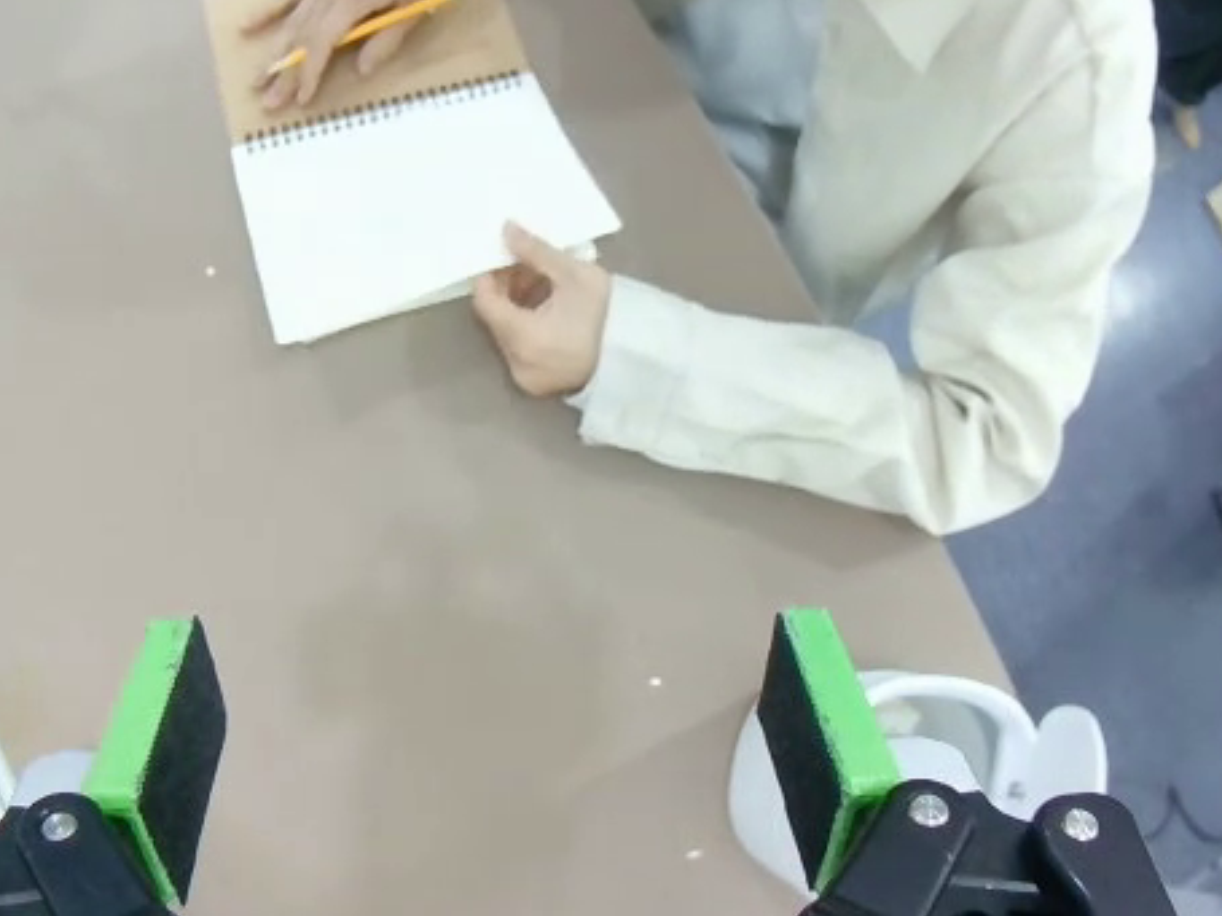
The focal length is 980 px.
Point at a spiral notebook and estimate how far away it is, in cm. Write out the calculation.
Pixel: (380, 189)
Edge pixels: (233, 172), (534, 81)
Apparent size = √((534 - 233)² + (172 - 81)²) = 314 px
Real size ≈ 21.0 cm
Depth = focal length · real size / apparent size = 980 · 21.0 / 314 = 65.5 cm
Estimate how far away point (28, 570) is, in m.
0.53
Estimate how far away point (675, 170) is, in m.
0.64
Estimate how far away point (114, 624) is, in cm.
52.7
